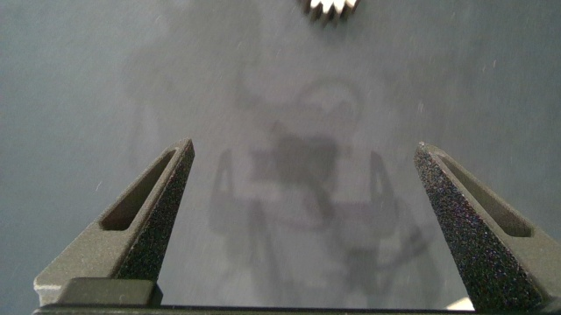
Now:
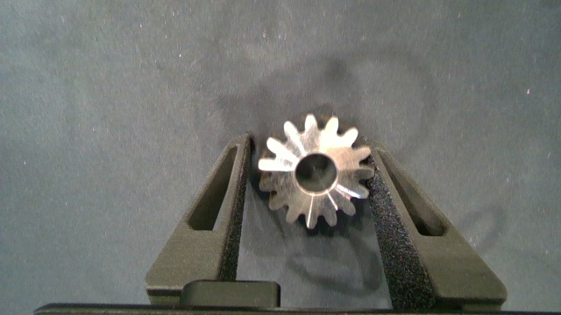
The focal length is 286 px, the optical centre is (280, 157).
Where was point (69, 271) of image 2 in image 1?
[150, 65]
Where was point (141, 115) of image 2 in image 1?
out of view
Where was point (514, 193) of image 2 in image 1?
[454, 25]
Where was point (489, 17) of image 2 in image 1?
out of view
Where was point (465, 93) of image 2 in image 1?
out of view
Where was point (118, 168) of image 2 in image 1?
out of view
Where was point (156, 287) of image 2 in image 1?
on the gripper
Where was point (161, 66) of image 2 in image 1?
out of view
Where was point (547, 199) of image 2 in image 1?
[476, 31]
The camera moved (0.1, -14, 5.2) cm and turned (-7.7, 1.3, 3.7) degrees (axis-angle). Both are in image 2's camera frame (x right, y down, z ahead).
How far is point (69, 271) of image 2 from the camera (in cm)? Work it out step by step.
In image 1: (150, 65)
Lens distortion: small
With the camera's turn undone = (150, 65) rotated by (7.7, -1.3, -3.7) degrees = (128, 29)
Parallax in y = 29 - 271 = -242 px
Pixels from centre = 29 - 157 = -128 px
Depth = (focal length * move down - pixels from centre * move ahead) / parallax = (286 * (-14) - (-128) * 5.2) / (-242) = (-4004 - (-665.6)) / (-242) = -3338.4 / (-242) = 13.8 cm
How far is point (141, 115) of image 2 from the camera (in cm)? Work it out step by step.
In image 1: out of view, so can't triangulate
Estimated depth: about 11.9 cm
